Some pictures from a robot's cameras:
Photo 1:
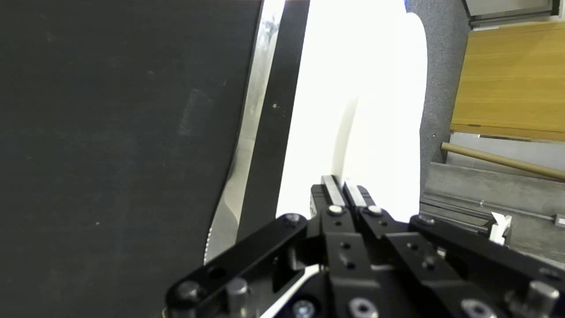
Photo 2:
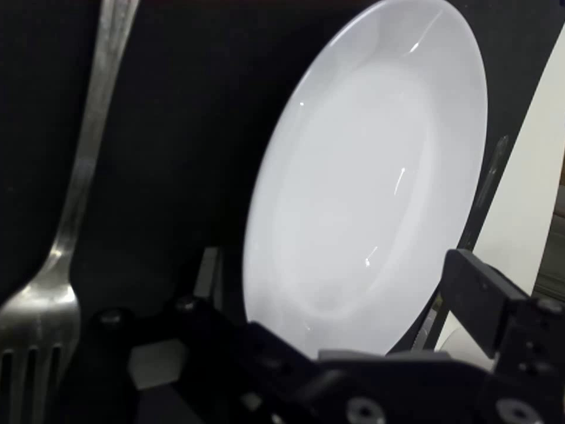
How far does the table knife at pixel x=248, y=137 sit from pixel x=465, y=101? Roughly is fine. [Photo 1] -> It's about 3.7 m.
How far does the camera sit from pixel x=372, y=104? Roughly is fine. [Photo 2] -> 0.2 m, roughly.
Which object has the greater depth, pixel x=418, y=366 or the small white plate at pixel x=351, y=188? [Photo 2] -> The small white plate at pixel x=351, y=188 is more distant.
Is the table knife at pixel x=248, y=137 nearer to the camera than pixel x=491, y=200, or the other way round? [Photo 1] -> Looks like the table knife at pixel x=248, y=137.
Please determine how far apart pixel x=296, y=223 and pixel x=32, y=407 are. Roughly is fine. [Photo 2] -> roughly 0.1 m
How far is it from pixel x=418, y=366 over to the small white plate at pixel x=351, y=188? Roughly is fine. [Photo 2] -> I'd say 0.1 m.
